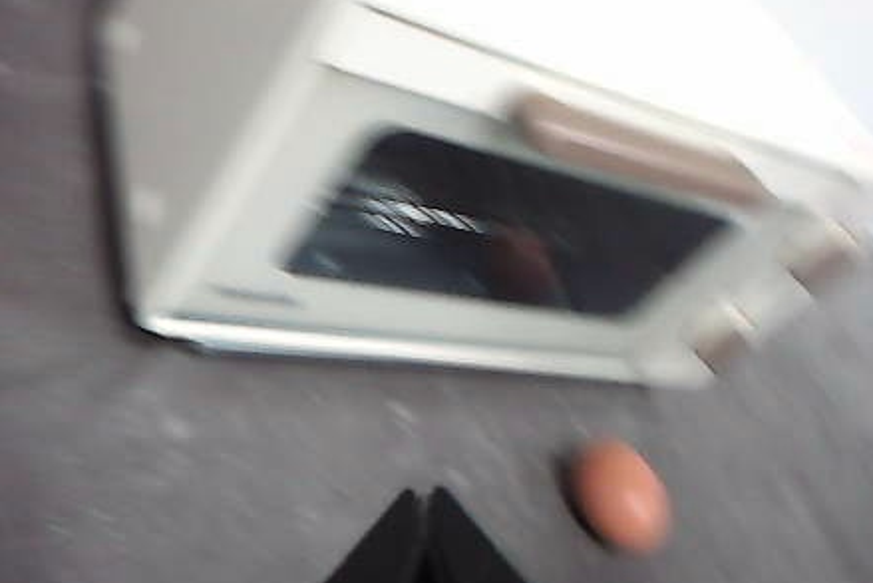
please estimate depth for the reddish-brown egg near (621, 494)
47.4 centimeters, roughly.
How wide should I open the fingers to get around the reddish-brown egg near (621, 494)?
Approximately 6.1 centimeters.
